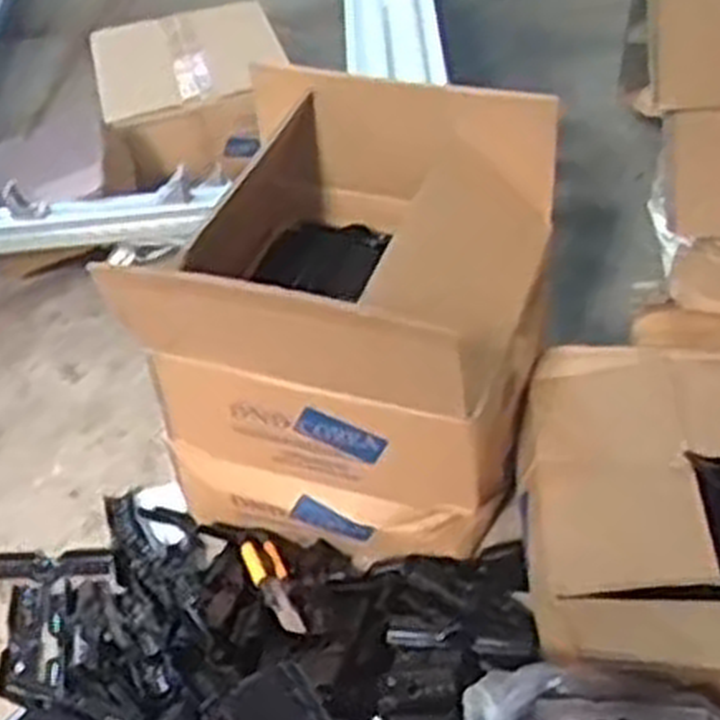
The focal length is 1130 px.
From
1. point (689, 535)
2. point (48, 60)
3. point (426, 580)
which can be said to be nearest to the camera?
point (689, 535)

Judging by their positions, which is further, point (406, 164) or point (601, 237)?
point (601, 237)

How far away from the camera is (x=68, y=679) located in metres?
1.032

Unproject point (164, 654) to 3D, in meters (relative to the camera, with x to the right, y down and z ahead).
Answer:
(-0.175, 0.264, 1.014)

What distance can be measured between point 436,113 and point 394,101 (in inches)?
1.57

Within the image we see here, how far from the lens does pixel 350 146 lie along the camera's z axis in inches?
43.36

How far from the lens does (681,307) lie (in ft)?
3.651

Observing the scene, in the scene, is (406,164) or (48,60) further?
(48,60)

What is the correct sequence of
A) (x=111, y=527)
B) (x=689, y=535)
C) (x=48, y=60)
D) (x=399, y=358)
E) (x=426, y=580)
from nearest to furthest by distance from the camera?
(x=399, y=358) < (x=689, y=535) < (x=426, y=580) < (x=111, y=527) < (x=48, y=60)

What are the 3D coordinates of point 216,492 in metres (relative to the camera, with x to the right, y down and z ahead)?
(-0.140, 0.130, 1.108)

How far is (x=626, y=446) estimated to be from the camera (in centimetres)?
110.3

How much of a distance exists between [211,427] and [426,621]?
266 mm

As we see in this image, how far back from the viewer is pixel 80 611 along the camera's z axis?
109.6 centimetres

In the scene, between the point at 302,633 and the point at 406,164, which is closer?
the point at 302,633

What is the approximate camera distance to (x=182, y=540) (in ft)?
3.783

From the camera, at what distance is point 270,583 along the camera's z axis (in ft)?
3.433

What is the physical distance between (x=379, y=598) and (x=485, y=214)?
37.9 centimetres

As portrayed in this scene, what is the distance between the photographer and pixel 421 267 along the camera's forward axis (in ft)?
3.720

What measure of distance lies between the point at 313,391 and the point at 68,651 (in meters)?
0.355

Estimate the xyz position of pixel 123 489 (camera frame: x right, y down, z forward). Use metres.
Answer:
(-0.257, 0.141, 1.236)

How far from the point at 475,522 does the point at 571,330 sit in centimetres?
43.2

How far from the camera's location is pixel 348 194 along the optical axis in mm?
1130

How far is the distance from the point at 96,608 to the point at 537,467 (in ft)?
1.458
